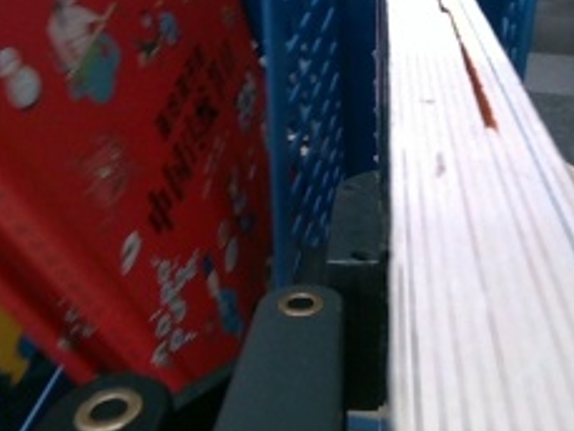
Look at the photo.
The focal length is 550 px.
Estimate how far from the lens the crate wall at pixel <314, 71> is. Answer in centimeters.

24 centimeters.

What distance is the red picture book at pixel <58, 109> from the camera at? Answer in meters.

0.14 meters.

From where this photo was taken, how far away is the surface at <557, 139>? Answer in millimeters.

1264 millimeters.

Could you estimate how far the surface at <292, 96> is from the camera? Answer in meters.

0.21 meters.

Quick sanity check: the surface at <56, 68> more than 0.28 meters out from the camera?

Nope.

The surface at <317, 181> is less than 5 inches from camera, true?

Nope.

